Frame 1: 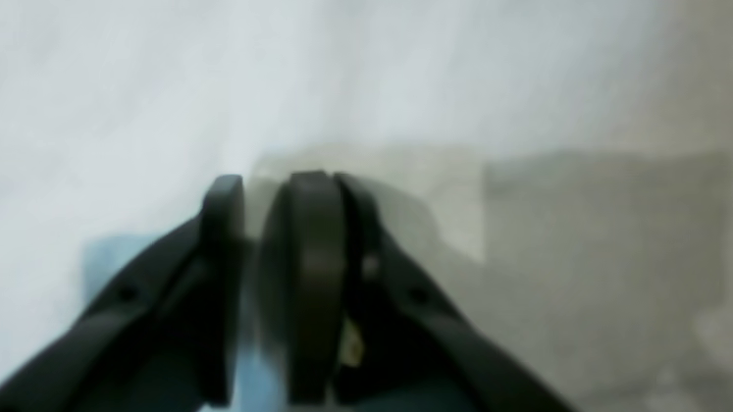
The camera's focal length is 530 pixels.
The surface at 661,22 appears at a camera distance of 132 mm.
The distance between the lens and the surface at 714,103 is 135 mm.
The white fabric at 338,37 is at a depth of 125 mm.
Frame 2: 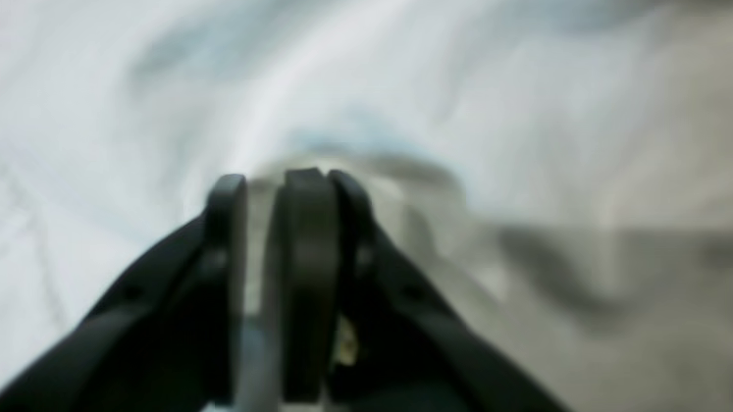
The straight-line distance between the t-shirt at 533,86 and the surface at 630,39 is 24 mm.
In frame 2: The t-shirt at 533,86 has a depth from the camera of 135 mm.
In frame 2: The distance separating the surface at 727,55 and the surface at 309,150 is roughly 98 mm.
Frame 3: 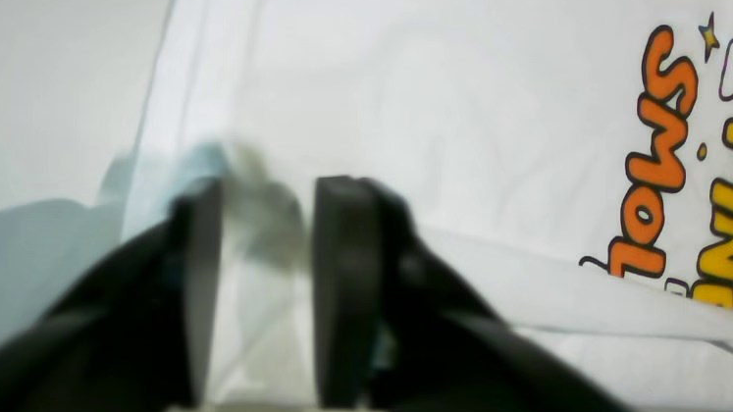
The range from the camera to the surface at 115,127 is 150 mm.
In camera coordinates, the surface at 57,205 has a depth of 138 mm.
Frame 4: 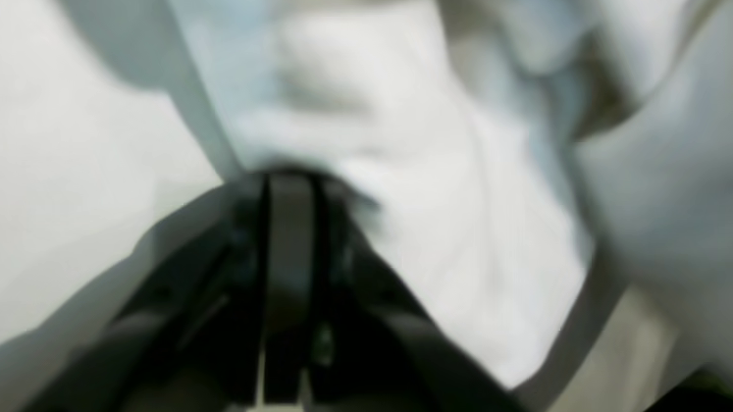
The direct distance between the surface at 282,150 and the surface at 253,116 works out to 9 mm.
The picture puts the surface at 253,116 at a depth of 107 mm.
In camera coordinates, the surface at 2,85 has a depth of 87 mm.
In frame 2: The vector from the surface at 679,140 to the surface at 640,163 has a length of 10 mm.
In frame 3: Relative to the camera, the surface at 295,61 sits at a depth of 190 mm.
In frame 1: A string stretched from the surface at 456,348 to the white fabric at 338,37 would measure 78 mm.
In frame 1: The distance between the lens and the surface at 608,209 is 135 mm.
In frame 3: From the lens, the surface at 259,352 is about 176 mm away.
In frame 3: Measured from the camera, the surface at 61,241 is 138 mm away.
